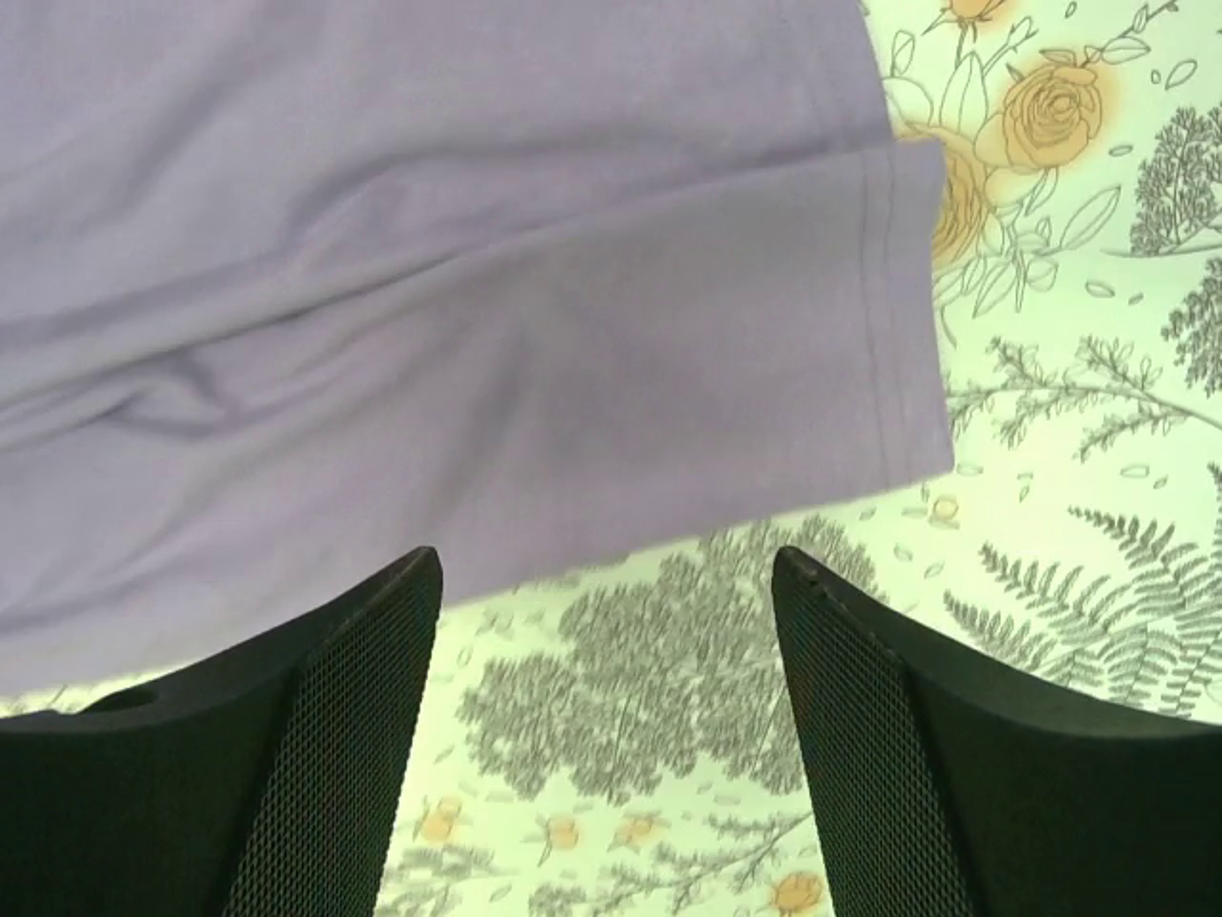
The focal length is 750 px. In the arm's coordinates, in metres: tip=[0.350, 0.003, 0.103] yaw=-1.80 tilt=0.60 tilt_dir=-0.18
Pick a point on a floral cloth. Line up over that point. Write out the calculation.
Floral cloth: at (604, 768)
Spot straight below the gripper: (620, 453)
Gap right in the image: about -0.006 m
Gap up in the image: about -0.119 m
Image right, in the arm's axes = (cos(yaw), sin(yaw)) = (cos(-1.80), sin(-1.80)) = (-0.227, -0.974)
Image up, in the arm's axes = (-sin(yaw), cos(yaw)) = (0.974, -0.227)
Move = gap right * image right + gap up * image up = -0.006 * (-0.227, -0.974) + (-0.119) * (0.974, -0.227) = (-0.115, 0.033) m
Target = tip + move = (0.350, 0.003) + (-0.115, 0.033) = (0.235, 0.036) m
Distance to move = sqrt((-0.115)^2 + 0.033^2) = 0.120 m
Lined up before moving (within 0.02 m)? 0.120 >= 0.02, so no
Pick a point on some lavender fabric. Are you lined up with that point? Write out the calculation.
Lavender fabric: at (524, 287)
Spot straight below the gripper: (620, 453)
Gap right in the image: about -0.028 m
Gap up in the image: about 0.050 m
Image right, in the arm's axes = (cos(yaw), sin(yaw)) = (cos(-1.80), sin(-1.80)) = (-0.227, -0.974)
Image up, in the arm's axes = (-sin(yaw), cos(yaw)) = (0.974, -0.227)
Move = gap right * image right + gap up * image up = -0.028 * (-0.227, -0.974) + 0.050 * (0.974, -0.227) = (0.055, 0.016) m
Target = tip + move = (0.350, 0.003) + (0.055, 0.016) = (0.405, 0.019) m
Distance to move = sqrt(0.055^2 + 0.016^2) = 0.057 m
Lined up (within 0.02 m)? 0.057 >= 0.02, so no
